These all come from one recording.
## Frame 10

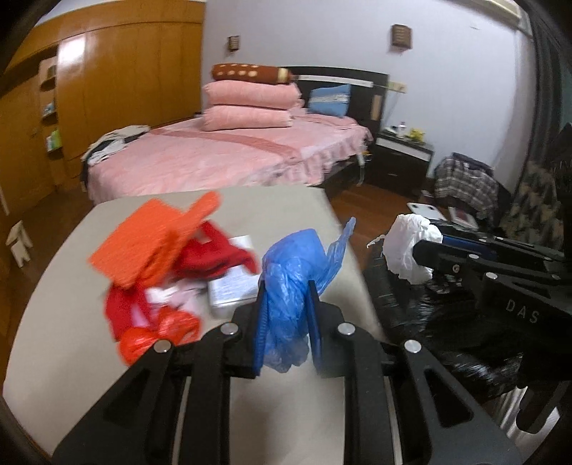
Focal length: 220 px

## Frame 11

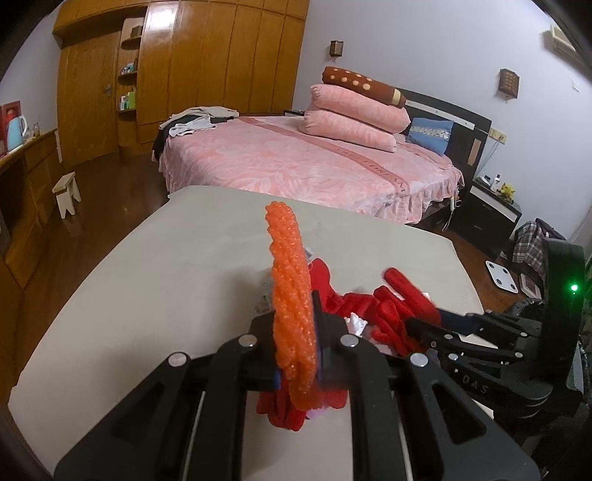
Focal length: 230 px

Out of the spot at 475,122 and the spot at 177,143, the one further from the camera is the spot at 475,122.
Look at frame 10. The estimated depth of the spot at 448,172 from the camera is one hundred thirty-nine centimetres.
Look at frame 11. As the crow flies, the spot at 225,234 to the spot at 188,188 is nineteen centimetres.
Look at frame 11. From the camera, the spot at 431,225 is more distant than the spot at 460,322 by one hundred nineteen centimetres.
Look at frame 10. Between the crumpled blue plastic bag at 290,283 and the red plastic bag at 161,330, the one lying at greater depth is the red plastic bag.
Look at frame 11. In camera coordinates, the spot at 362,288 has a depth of twenty-seven centimetres.
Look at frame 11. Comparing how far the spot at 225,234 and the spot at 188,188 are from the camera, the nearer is the spot at 225,234.
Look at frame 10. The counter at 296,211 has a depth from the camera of forty-one centimetres.
